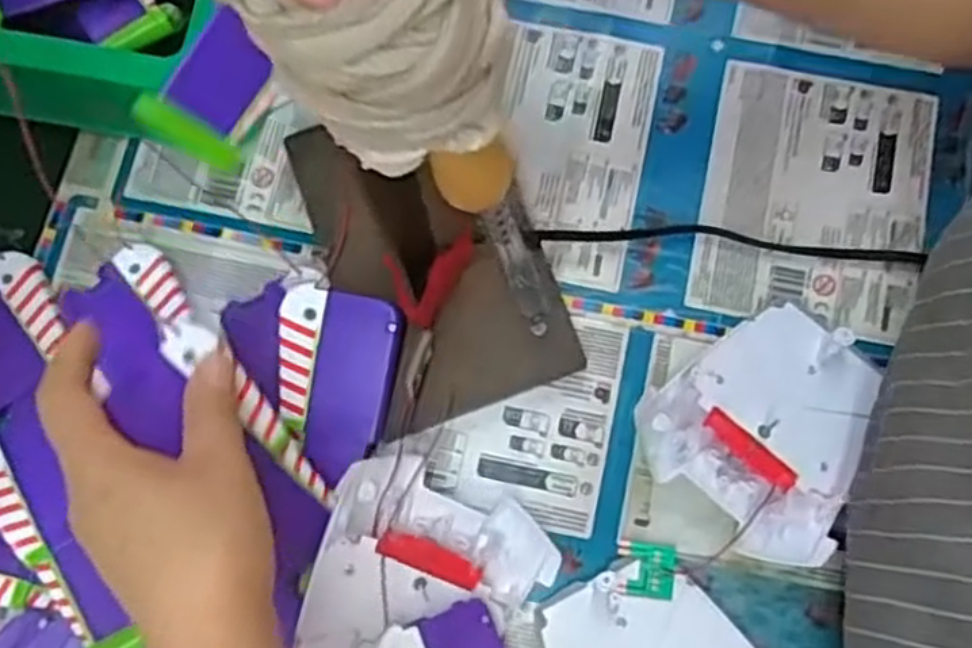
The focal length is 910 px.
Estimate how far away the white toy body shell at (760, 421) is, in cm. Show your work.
Edges: (642, 401), (829, 558)
True span ≈ 11.4 cm
Span in pixels = √((829 - 642)² + (558 - 401)²) = 244 px
Distance = focal length · true span / span in pixels = 910 · 11.4 / 244 = 42.5 cm
